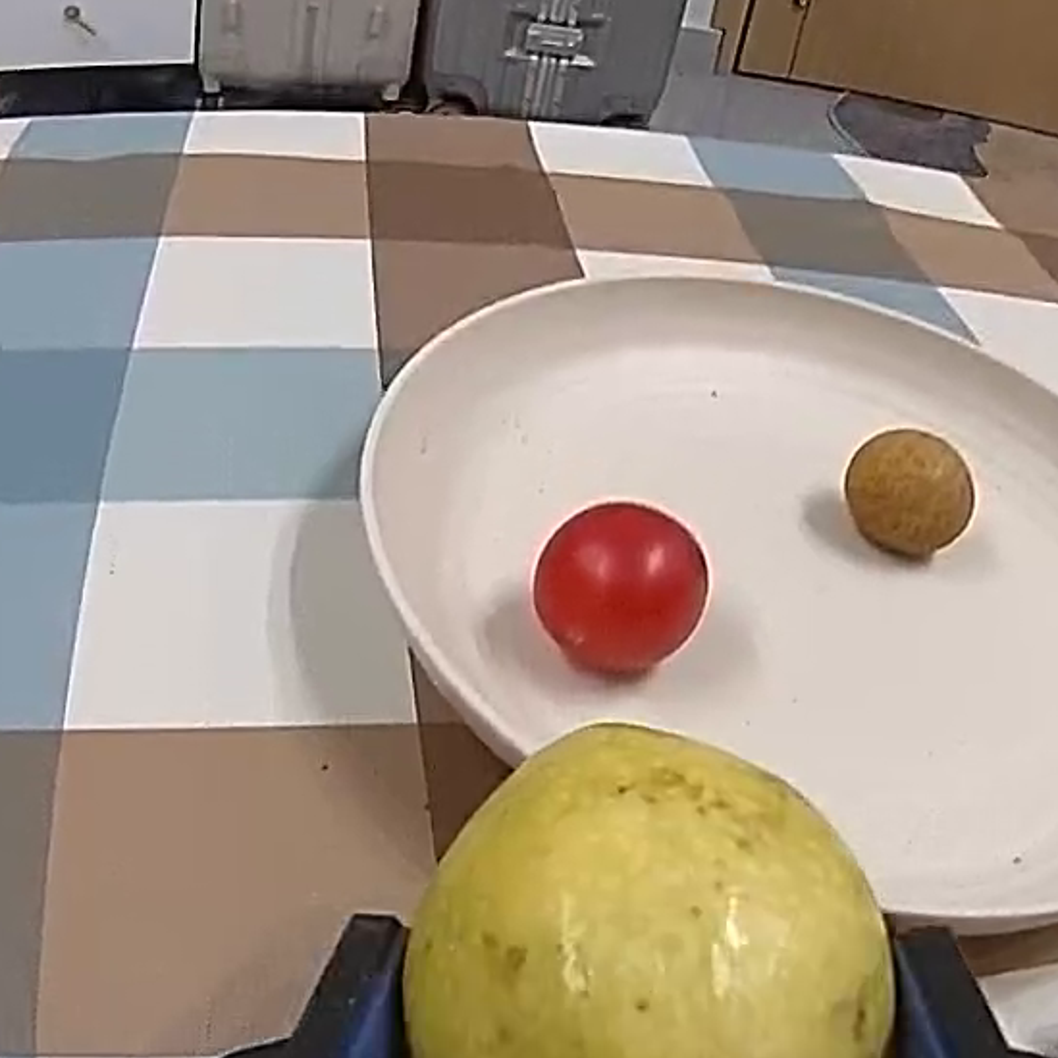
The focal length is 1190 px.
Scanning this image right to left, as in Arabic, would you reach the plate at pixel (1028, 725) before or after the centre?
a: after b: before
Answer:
b
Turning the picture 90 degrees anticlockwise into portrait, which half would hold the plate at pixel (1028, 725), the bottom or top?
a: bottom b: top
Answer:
b
